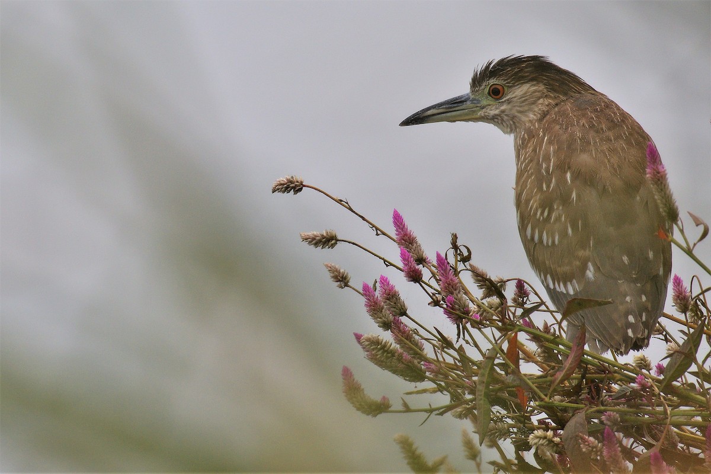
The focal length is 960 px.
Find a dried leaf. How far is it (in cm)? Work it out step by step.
Pixel: (484, 395)
Endpoints: (480, 445), (489, 349)
Size in the image = √((489 − 480)² + (445 − 349)²) = 96 px
Physical size ≈ 7.7 cm
Distance = focal length × physical size / size in the image = 960 × 7.7 / 96 = 77.0 cm
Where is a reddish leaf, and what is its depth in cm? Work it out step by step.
Pixel: (516, 364)
Endpoints: (511, 335), (524, 409)
Size in the image = √((524 − 511)² + (409 − 335)²) = 75 px
Physical size ≈ 6.2 cm
Distance = focal length × physical size / size in the image = 960 × 6.2 / 75 = 79.4 cm
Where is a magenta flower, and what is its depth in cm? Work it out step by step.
Pixel: (660, 185)
Endpoints: (647, 143), (672, 223)
Size in the image = √((672 − 647)² + (223 − 143)²) = 84 px
Physical size ≈ 6.3 cm
Distance = focal length × physical size / size in the image = 960 × 6.3 / 84 = 72.0 cm
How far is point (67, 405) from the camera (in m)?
0.662
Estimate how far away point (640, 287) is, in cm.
101.1
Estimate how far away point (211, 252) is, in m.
0.768
